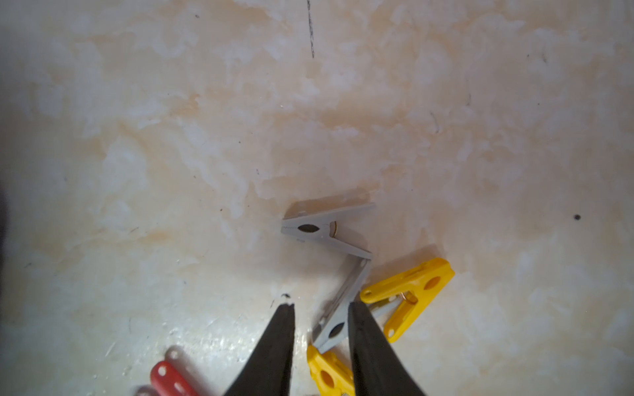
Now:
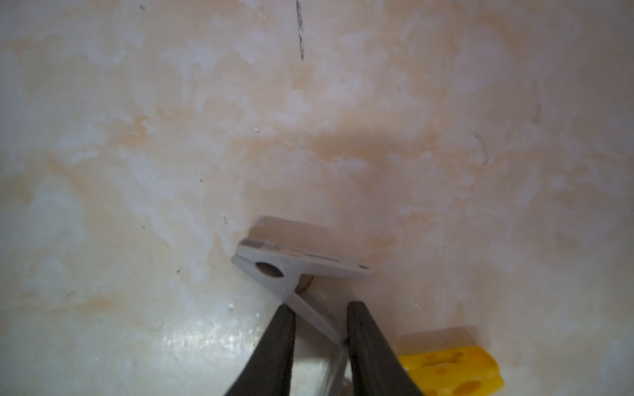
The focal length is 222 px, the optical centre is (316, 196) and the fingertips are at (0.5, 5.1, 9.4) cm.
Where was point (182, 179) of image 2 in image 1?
[225, 141]
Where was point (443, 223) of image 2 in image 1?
[411, 173]
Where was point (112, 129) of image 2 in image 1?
[171, 103]
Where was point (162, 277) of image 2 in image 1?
[208, 215]
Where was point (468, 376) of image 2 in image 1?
[432, 275]
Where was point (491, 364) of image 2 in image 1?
[445, 263]
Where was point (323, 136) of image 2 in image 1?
[328, 112]
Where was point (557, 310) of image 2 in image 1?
[487, 231]
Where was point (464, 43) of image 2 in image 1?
[421, 52]
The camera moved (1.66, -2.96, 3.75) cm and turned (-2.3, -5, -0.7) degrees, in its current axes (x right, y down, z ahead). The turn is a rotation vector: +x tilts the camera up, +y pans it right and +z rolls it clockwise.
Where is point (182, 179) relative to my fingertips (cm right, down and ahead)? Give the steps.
In image 1: (225, 141)
Lens distortion: small
Without the rotation = (225, 141) rotated by (2.3, 5, 0.7) degrees = (247, 132)
Shift in x = 247 - 182 = 65 px
Pixels from centre = 247 - 316 = -69 px
Depth = (focal length · move right - pixels from centre · move ahead) / shift = (222 · 1.66 - (-69) · 3.75) / 65 = (368.52 - (-258.75)) / 65 = 627.27 / 65 = 9.7 cm
Right of the camera = (x - centre x) · depth / focal length = (182 - 316) · 9.7 / 222 = -5.9 cm
Down from the camera = (y - centre y) · depth / focal length = (179 - 196) · 9.7 / 222 = -0.7 cm
From the fingertips = (right, down, depth) - fingertips = (-5.9, -0.7, 9.7) - (0.5, 5.1, 9.4) = (-6.4, -5.8, 0.3) cm
Would closing now pinch that exact spot? no
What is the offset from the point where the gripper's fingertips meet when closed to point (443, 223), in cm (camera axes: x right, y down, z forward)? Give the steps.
In image 1: (411, 173)
Lens distortion: small
Without the rotation = (411, 173) rotated by (2.3, 5, 0.7) degrees = (436, 164)
Shift in y = 164 - 223 = -59 px
Pixels from centre = 164 - 196 = -32 px
Depth = (focal length · move down - pixels from centre · move ahead) / shift = (222 · (-2.96) - (-32) · 3.75) / (-59) = (-657.12 - (-120)) / (-59) = -537.12 / (-59) = 9.1 cm
Right of the camera = (x - centre x) · depth / focal length = (443 - 316) · 9.1 / 222 = 5.2 cm
Down from the camera = (y - centre y) · depth / focal length = (223 - 196) · 9.1 / 222 = 1.1 cm
From the fingertips = (right, down, depth) - fingertips = (5.2, 1.1, 9.1) - (0.5, 5.1, 9.4) = (4.7, -4.0, -0.3) cm
Would closing now pinch that exact spot? no
